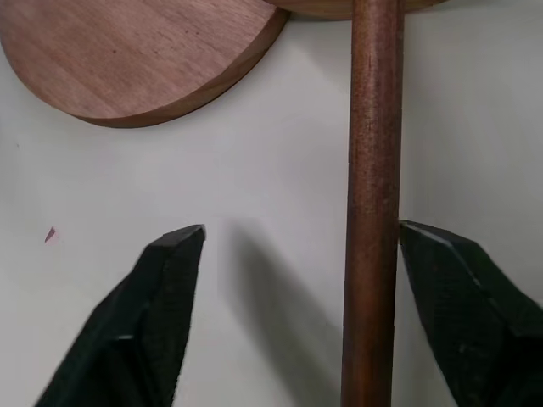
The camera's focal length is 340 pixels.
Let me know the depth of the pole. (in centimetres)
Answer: 8.0
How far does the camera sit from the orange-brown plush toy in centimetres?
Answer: No orange-brown plush toy in view
